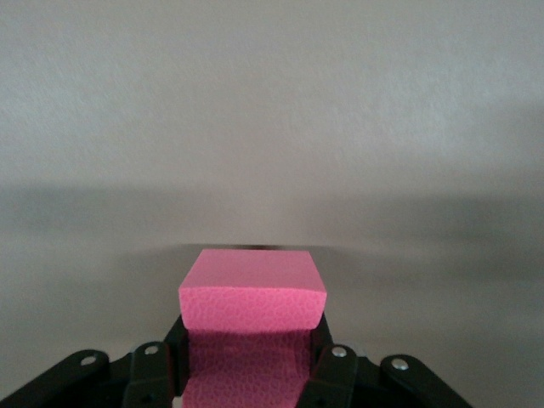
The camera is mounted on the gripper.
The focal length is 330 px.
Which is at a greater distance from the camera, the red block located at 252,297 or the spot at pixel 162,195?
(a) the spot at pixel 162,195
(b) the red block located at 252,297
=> (a)
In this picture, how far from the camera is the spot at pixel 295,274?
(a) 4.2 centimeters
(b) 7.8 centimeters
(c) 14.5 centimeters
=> (c)
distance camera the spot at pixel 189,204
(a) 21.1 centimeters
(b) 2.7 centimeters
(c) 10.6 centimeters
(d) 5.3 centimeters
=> (a)
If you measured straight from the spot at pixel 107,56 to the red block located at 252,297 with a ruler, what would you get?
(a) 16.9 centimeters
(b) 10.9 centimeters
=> (a)
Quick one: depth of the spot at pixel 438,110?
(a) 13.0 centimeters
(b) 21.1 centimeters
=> (b)
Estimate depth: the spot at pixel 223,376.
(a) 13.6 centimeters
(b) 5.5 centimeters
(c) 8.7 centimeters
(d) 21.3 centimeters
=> (a)
